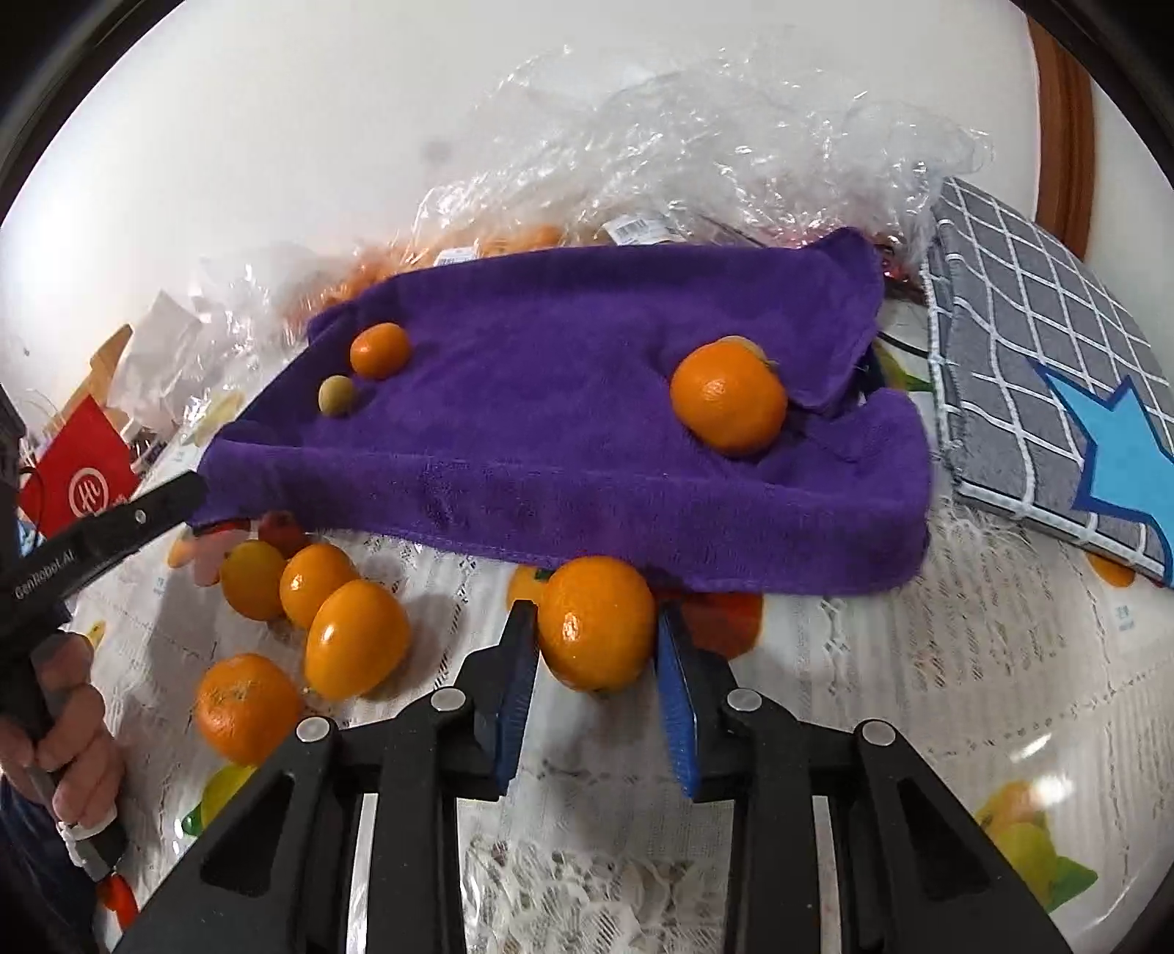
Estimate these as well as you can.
> Jaw opening for the orange in cm?
Looks like 2.8 cm.
> Looking at this photo, what's the depth of the small yellow-green fruit in cm?
23.0 cm.
> which of the purple towel and the orange does the camera see from farther away
The purple towel is more distant.
